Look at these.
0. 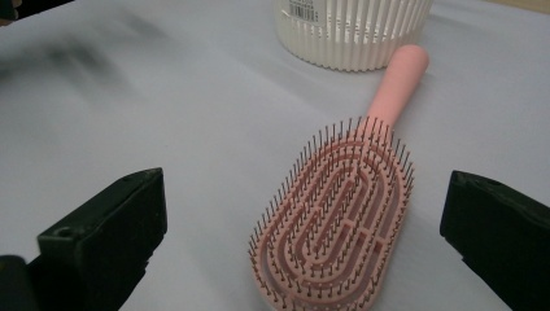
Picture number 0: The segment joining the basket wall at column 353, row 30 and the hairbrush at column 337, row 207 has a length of 5.8 inches.
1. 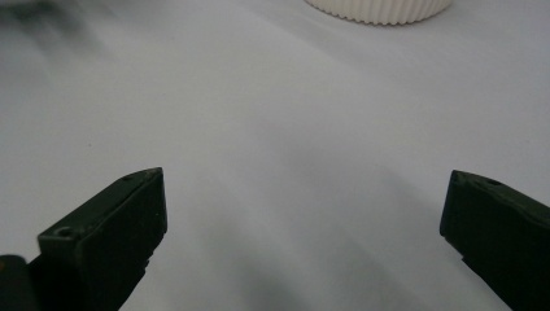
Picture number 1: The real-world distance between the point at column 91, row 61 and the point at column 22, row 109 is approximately 2.5 inches.
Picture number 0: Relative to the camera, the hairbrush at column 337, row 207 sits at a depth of 6.6 inches.
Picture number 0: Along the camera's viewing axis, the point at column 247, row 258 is 6.6 inches out.
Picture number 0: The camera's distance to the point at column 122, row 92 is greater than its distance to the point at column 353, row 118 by 2.5 inches.
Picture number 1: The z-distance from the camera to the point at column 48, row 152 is 7.0 inches.
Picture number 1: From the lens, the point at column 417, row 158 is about 5.9 inches away.
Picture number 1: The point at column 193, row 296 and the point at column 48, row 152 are 5.4 inches apart.
